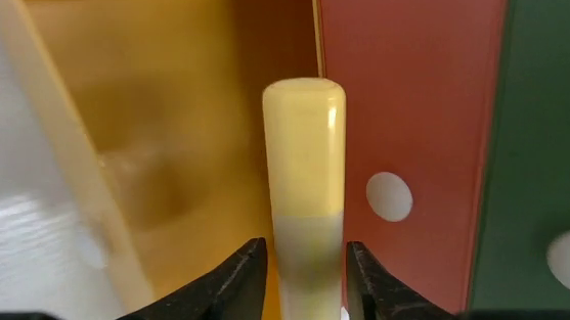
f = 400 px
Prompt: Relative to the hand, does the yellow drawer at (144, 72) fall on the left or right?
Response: left

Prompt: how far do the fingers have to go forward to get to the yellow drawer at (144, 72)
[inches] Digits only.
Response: 3.3

